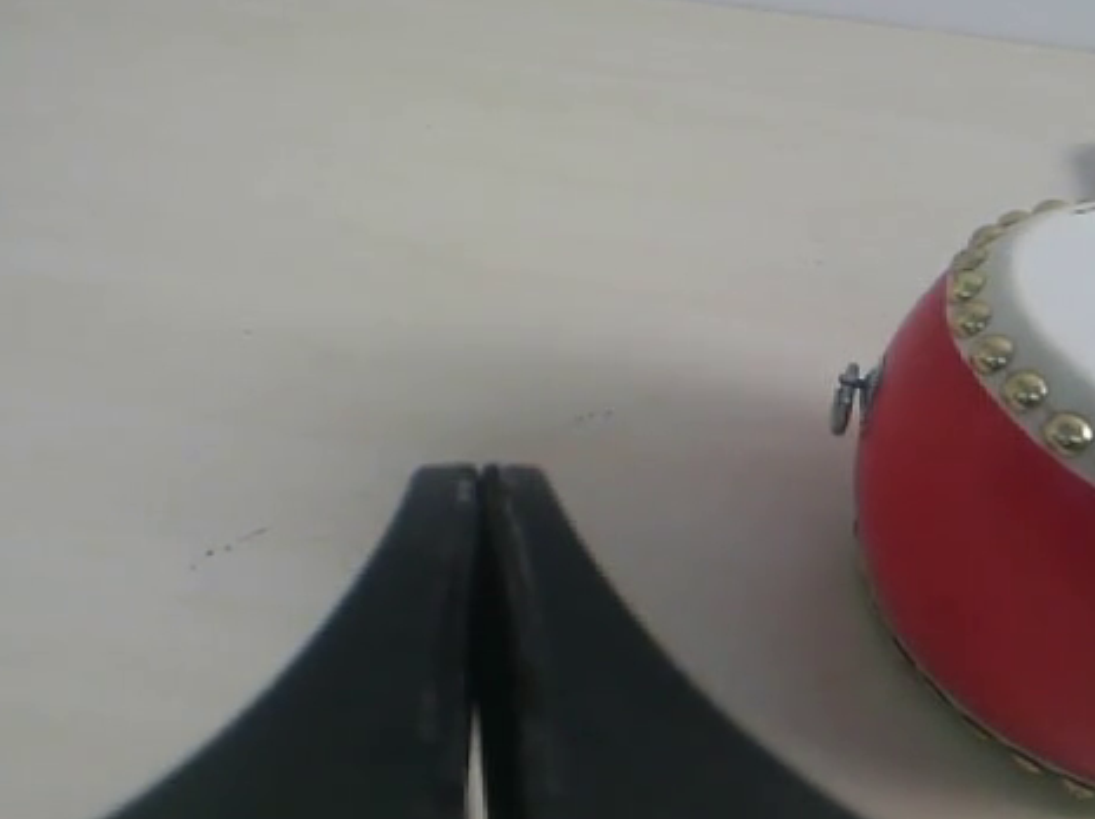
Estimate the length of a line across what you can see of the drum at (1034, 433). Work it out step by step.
Real size: about 13.3 cm
Edges: (1034, 208), (1034, 763)
Apparent size = 763 - 208 = 555 px
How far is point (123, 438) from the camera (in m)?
0.357
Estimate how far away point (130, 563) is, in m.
0.318
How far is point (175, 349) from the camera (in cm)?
39.2
